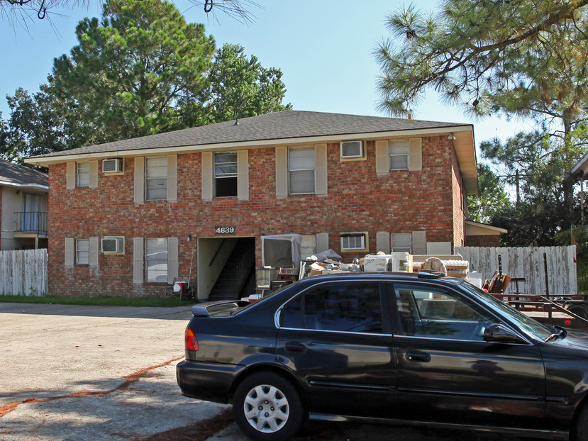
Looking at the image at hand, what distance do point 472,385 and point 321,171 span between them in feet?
46.8

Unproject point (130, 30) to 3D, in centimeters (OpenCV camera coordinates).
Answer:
(-901, -1052, 3309)

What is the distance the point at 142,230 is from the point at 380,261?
9959 mm

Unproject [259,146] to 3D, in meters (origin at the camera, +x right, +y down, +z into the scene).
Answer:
(-1.08, -2.33, 19.14)

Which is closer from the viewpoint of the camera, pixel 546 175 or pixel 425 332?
pixel 425 332

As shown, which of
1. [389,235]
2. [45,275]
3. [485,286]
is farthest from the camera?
[45,275]

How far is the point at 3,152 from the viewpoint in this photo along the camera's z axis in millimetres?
43494

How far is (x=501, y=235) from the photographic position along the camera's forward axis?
35477mm

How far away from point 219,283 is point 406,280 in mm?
16647

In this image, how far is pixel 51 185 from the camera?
72.2ft

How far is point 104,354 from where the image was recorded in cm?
938

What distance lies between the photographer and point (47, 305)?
1920 centimetres

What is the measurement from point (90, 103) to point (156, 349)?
26.7 metres

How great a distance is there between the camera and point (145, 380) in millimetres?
7435

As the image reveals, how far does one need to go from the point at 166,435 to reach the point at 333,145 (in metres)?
14.2

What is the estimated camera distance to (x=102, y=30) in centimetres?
3273

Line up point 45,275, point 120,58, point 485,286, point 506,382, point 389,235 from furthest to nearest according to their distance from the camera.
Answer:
point 120,58
point 45,275
point 389,235
point 485,286
point 506,382

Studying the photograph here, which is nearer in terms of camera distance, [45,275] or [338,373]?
[338,373]

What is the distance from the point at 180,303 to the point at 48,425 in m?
13.2

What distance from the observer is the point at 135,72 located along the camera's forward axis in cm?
3322

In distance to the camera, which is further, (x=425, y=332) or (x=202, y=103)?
(x=202, y=103)

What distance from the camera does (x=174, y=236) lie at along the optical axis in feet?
66.1

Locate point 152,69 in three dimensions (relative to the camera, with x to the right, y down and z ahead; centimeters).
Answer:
(-806, -861, 3415)
